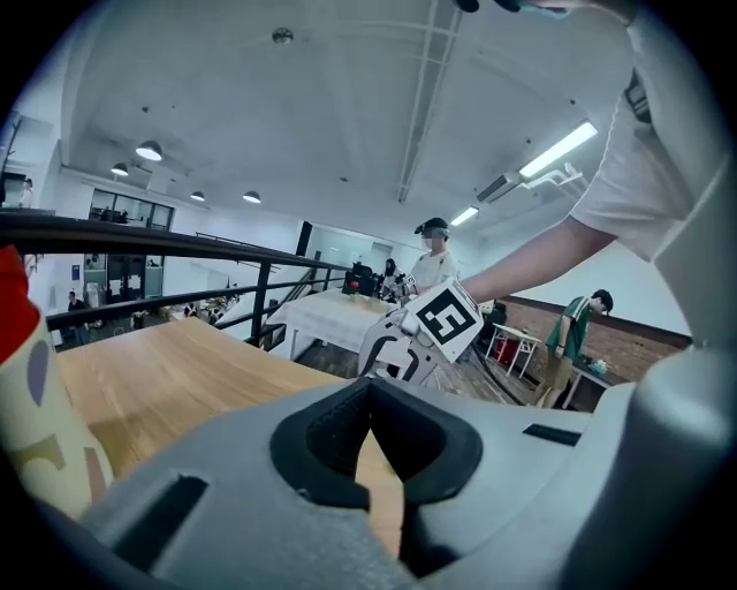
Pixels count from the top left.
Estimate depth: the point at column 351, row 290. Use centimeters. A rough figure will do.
Roughly 185 cm.

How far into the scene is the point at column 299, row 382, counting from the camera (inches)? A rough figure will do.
15 in or so.

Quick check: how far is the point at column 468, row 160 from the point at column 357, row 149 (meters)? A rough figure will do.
Approximately 2.11 m.

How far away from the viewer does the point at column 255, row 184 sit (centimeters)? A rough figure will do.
Close to 430 cm.

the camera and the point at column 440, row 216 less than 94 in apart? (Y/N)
N.

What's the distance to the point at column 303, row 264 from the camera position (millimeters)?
The depth is 1480 mm.

